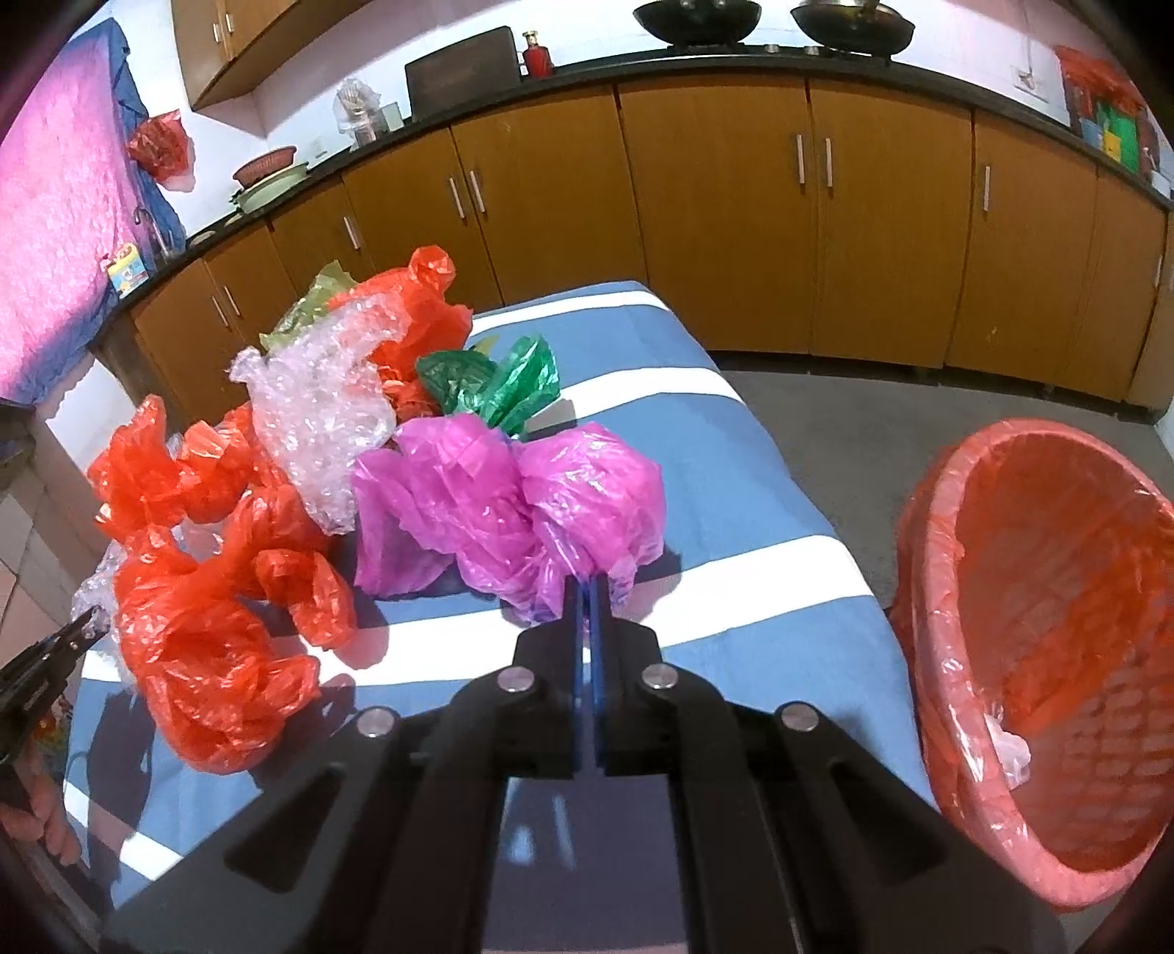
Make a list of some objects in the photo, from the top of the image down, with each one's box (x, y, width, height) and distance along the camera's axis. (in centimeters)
- wooden cabinet: [619, 76, 198, 277], 71.8 cm
- wooden cabinet: [809, 80, 162, 287], 59.9 cm
- wooden cabinet: [453, 87, 194, 217], 82.7 cm
- wooden cabinet: [343, 128, 160, 183], 90.4 cm
- wooden cabinet: [271, 180, 104, 116], 101.4 cm
- wooden cabinet: [204, 222, 101, 124], 99.9 cm
- red plastic bag: [329, 246, 143, 176], 17.3 cm
- green plastic bag: [259, 261, 98, 91], 24.3 cm
- clear plastic bag: [230, 299, 177, 235], 15.5 cm
- green plastic bag: [417, 336, 144, 100], 20.9 cm
- red plastic bag: [253, 550, 103, 99], 14.9 cm

